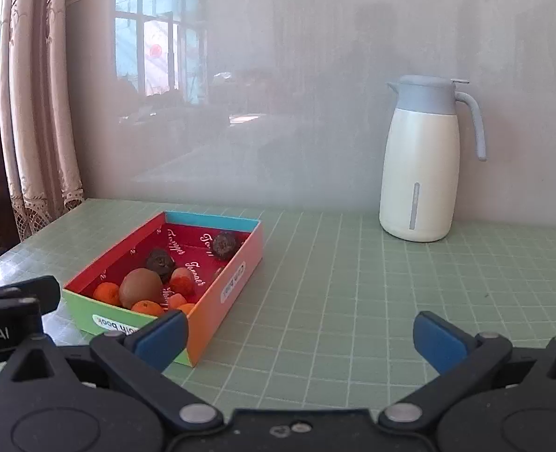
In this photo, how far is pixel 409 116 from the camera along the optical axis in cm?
47.6

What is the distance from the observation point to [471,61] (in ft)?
1.65

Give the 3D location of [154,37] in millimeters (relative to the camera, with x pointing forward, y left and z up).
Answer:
(636, 271, 403)

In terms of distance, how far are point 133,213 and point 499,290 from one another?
66.5 centimetres

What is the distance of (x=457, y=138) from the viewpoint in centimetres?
47.4

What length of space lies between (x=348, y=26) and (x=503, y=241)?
1.544 feet

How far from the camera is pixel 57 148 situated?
0.71m

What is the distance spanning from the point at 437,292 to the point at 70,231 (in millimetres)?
645

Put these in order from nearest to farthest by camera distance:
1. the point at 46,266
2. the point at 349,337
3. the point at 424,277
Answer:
1. the point at 349,337
2. the point at 424,277
3. the point at 46,266

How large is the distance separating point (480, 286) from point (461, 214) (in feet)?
0.80

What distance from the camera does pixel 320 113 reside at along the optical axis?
618mm

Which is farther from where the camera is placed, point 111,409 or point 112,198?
point 112,198

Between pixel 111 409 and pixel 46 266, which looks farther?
pixel 46 266

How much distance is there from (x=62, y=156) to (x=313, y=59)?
616 mm

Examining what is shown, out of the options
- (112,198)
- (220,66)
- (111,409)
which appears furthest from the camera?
(112,198)

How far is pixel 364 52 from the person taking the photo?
0.55 metres

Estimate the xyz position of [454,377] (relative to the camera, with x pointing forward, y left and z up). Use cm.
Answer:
(6.3, -3.8, -3.3)

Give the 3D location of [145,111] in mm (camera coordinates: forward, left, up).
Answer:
(706, 298, 254)

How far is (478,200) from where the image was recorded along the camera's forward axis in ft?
1.94

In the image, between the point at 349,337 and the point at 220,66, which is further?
the point at 220,66

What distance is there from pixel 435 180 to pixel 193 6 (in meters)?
0.57

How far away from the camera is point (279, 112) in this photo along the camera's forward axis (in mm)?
637

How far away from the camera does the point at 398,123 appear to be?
0.50 m
